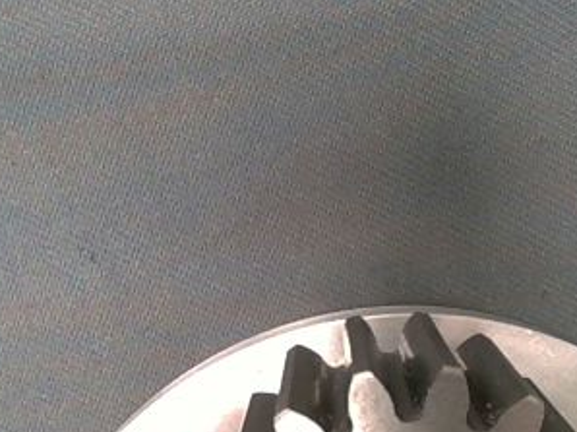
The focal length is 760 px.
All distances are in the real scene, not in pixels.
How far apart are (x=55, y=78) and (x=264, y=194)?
4.0 centimetres

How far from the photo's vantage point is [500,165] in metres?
0.134

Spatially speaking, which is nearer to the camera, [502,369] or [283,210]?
[502,369]

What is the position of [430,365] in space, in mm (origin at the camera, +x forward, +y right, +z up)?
(75, 14, -15)

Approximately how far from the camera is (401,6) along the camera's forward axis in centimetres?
13.2

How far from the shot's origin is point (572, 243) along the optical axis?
0.135 m

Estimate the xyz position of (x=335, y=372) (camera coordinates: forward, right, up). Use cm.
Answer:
(9.0, 0.6, -1.9)

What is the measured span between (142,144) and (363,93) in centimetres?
3.9

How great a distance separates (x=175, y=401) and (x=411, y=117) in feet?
0.210

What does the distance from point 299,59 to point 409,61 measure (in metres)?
0.019

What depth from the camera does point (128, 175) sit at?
13.2cm

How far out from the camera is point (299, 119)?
0.132 meters

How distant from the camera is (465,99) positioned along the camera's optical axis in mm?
133

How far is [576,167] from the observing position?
0.134 metres

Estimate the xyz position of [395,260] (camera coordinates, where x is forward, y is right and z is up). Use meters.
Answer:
(0.134, 0.019, -0.008)

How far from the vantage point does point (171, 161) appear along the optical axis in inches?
5.21

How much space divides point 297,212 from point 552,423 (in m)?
0.066

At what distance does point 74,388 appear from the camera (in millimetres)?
135

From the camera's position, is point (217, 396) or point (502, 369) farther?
point (217, 396)

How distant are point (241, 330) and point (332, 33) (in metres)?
0.054
